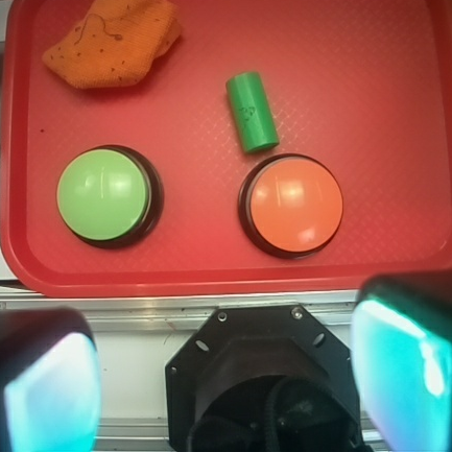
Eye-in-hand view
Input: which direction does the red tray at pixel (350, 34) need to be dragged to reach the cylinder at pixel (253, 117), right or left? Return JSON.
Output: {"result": "left"}
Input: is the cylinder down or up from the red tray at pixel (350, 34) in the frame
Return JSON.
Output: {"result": "down"}
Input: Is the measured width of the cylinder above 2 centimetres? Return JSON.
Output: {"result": true}
